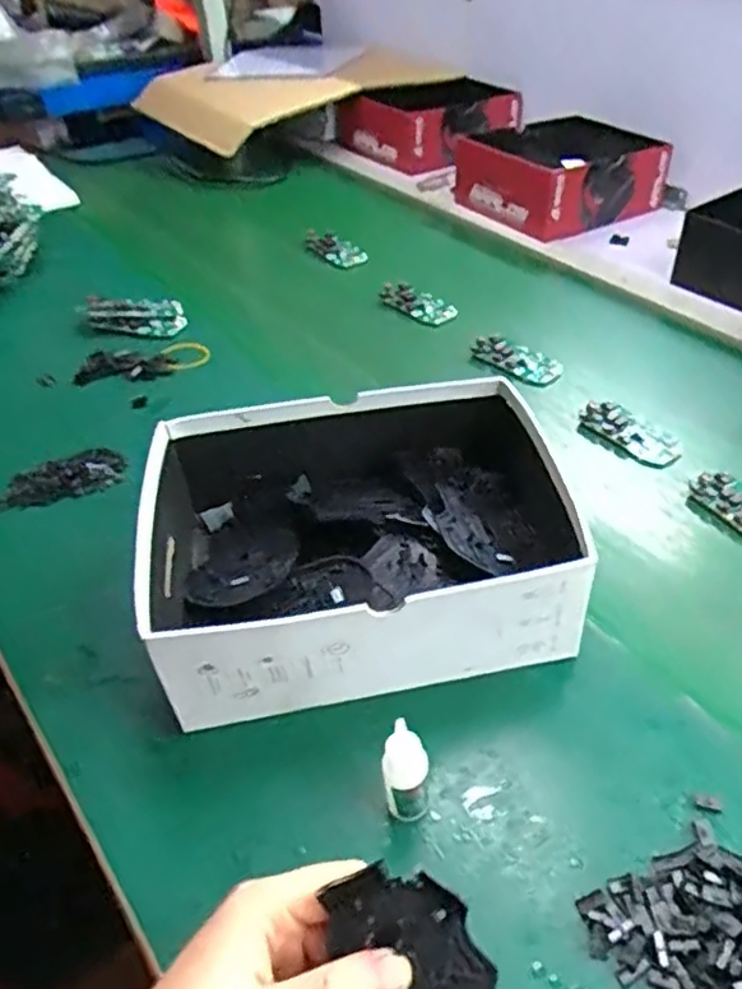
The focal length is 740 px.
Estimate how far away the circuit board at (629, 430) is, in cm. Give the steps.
Endpoints: (583, 407), (676, 461)
True span: about 9.3 cm
Apparent span = sqrt((676 - 583)^2 + (461 - 407)^2) = 108 px
Depth = focal length * true span / apparent span = 740 * 9.3 / 108 = 63.7 cm
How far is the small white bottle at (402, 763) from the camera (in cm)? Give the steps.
Endpoints: (403, 718), (403, 822)
True span: about 5.2 cm
Apparent span = 822 - 718 = 104 px
Depth = focal length * true span / apparent span = 740 * 5.2 / 104 = 37.0 cm
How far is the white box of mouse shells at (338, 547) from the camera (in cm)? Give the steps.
Endpoints: (133, 614), (586, 526)
True span: about 29.9 cm
Apparent span = sqrt((586 - 133)^2 + (614 - 526)^2) = 461 px
Depth = focal length * true span / apparent span = 740 * 29.9 / 461 = 48.0 cm
